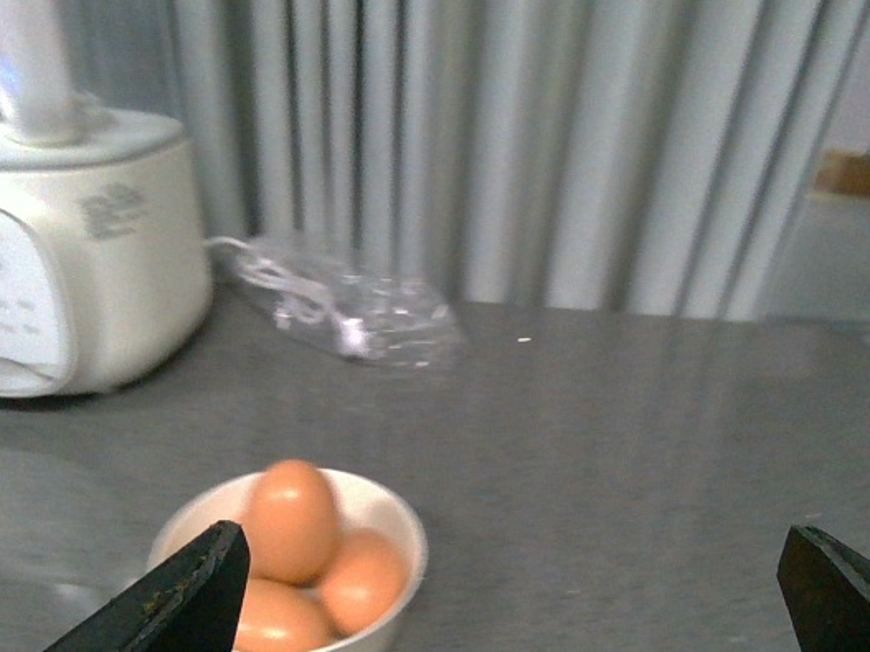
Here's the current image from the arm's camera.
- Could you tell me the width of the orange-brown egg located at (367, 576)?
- 4.4 centimeters
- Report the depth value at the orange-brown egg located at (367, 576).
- It's roughly 29.6 centimeters from the lens.
